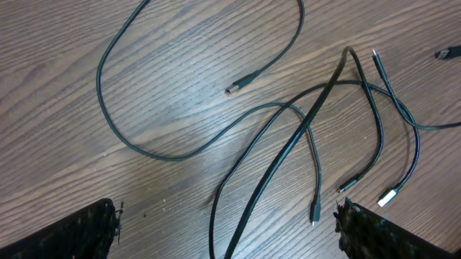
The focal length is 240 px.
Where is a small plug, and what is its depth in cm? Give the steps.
Position in the image: (315, 207)
Edge pixels: (313, 226), (317, 196)
Apparent size = √((317 - 313)² + (226 - 196)²) = 30 px
Physical size ≈ 4.1 cm
Distance = focal length · physical size / apparent size = 240 · 4.1 / 30 = 32.8 cm
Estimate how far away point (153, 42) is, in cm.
28.3
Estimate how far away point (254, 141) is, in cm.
30.0
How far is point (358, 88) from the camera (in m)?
0.33
